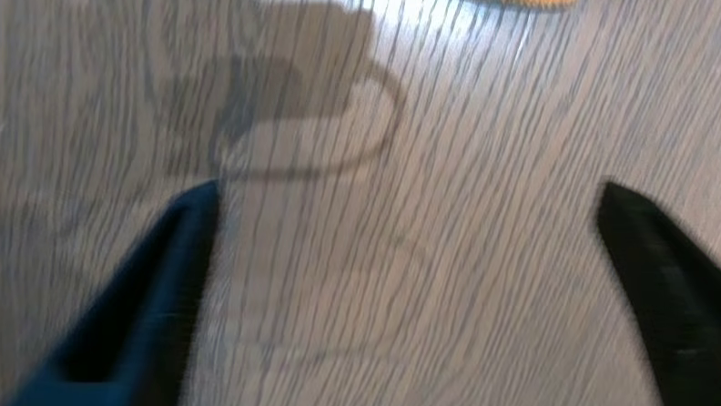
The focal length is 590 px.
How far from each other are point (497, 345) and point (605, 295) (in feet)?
0.26

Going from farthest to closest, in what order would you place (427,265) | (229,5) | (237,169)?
(427,265) → (237,169) → (229,5)

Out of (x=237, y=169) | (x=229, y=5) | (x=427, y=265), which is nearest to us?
(x=229, y=5)

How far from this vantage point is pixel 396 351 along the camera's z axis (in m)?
0.39

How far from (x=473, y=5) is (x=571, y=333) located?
21.8 centimetres

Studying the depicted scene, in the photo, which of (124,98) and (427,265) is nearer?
(124,98)

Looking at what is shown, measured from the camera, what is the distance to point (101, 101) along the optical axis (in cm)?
30.5

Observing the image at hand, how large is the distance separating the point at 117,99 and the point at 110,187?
5.0 cm

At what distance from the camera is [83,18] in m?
0.29

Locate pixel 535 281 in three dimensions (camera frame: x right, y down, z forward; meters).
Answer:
(0.113, 0.051, 0.374)

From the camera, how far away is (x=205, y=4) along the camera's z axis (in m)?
0.29

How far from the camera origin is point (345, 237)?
13.90 inches

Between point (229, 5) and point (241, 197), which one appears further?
point (241, 197)

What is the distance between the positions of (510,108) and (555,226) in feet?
0.28

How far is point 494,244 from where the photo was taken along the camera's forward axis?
0.37 meters

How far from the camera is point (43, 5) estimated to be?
0.933 ft

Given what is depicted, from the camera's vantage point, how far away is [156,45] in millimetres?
298

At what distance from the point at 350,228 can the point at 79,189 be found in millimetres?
154

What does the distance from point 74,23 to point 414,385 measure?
0.973ft

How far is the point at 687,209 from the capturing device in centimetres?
37.1

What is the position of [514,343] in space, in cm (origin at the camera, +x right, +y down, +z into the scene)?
(10.1, 9.3, 38.0)

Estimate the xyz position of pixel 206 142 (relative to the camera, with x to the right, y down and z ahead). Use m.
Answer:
(-0.085, -0.033, 0.320)

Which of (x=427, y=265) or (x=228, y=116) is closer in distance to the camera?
(x=228, y=116)
